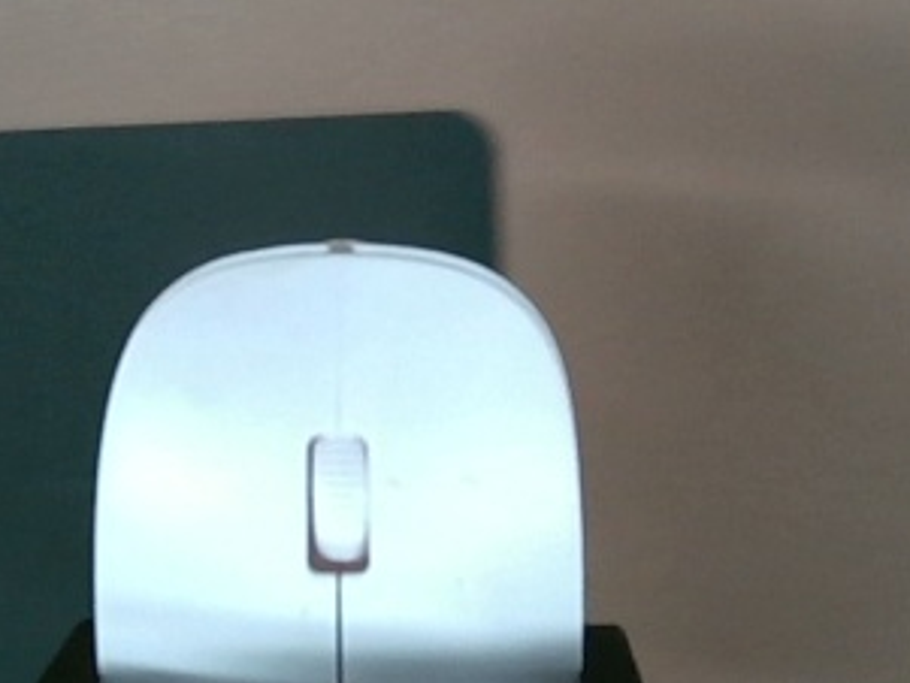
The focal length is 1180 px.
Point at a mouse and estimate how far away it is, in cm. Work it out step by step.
Location: (340, 581)
Edges: (95, 615), (581, 615)
Apparent size = 581 - 95 = 486 px
Real size ~ 5.7 cm
Distance = focal length * real size / apparent size = 1180 * 5.7 / 486 = 13.8 cm
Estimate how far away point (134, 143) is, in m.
0.281
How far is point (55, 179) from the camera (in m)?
0.284
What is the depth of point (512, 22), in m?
0.266
